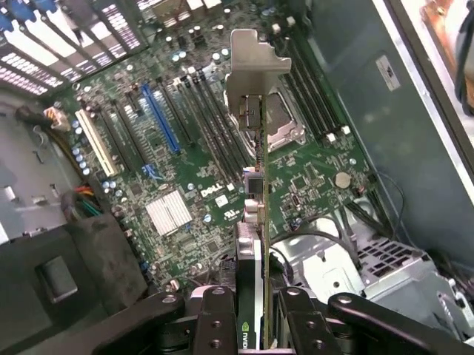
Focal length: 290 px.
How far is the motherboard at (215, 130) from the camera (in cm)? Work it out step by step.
True span ≈ 31.3 cm
Edges: (93, 187), (325, 79)
Span in the image = √((325 - 93)² + (187 - 79)²) = 256 px
Distance from the camera = focal length · true span / span in the image = 290 · 31.3 / 256 = 35.5 cm
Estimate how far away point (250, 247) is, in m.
0.14
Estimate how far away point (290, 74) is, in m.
0.36
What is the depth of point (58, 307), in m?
0.22
